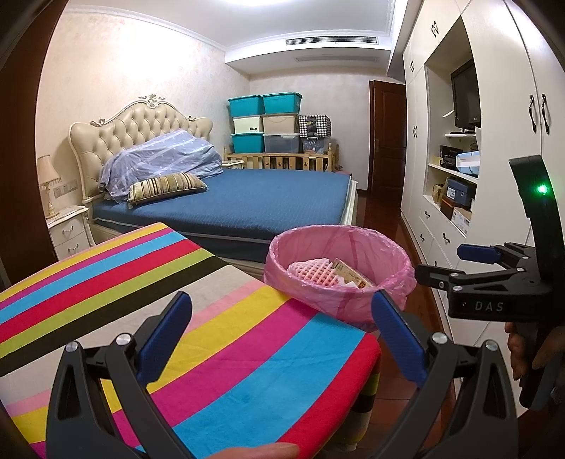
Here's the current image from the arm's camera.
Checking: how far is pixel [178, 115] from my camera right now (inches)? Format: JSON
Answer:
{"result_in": 85.3}
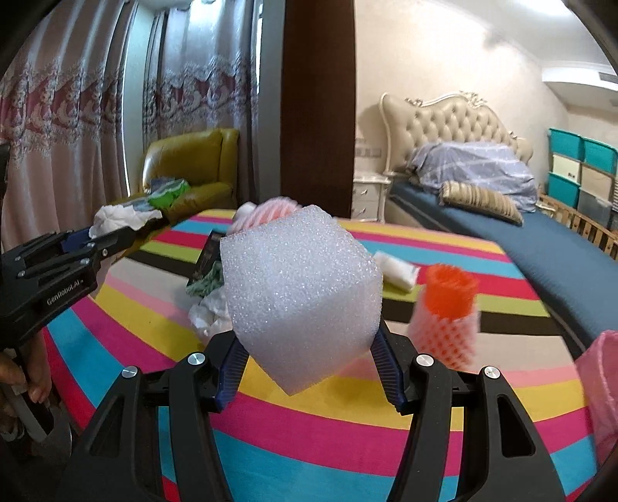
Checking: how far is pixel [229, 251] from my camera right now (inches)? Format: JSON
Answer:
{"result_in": 3.5}
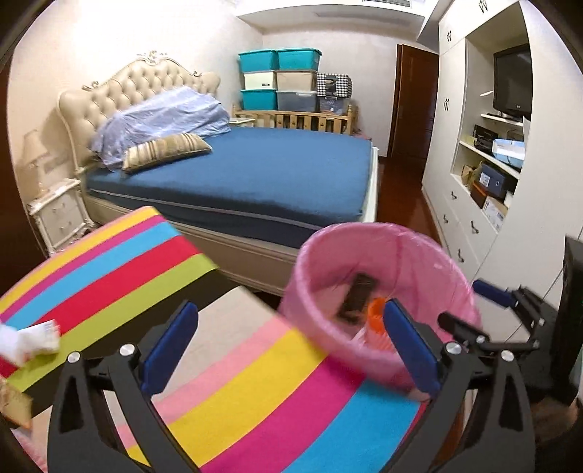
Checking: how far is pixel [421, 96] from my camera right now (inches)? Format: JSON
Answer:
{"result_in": 96.4}
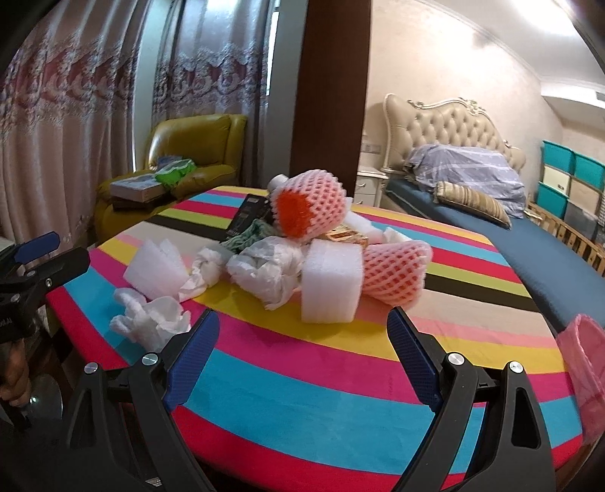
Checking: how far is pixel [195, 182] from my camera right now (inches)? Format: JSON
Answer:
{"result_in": 42.3}
